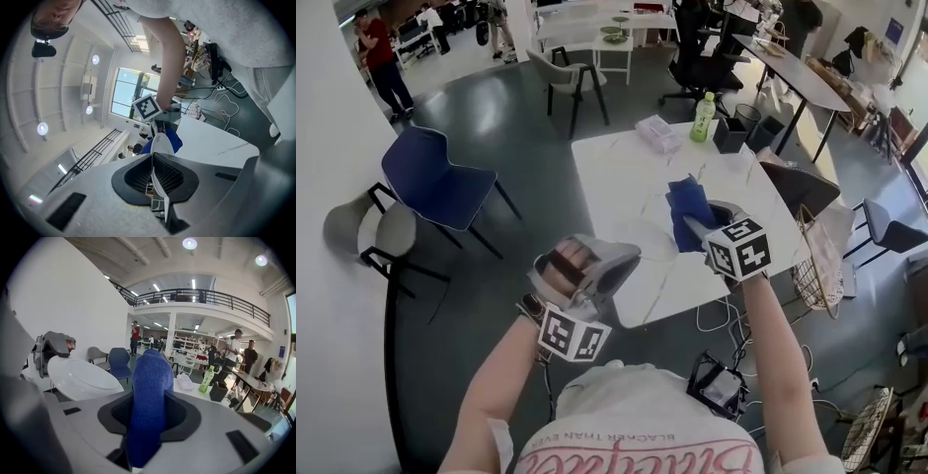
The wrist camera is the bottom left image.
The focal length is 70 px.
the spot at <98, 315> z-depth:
123.2 centimetres
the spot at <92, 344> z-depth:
130.2 centimetres
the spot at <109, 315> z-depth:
145.6 centimetres
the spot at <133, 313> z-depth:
378.4 centimetres
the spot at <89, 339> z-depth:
120.1 centimetres
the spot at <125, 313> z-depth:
185.3 centimetres
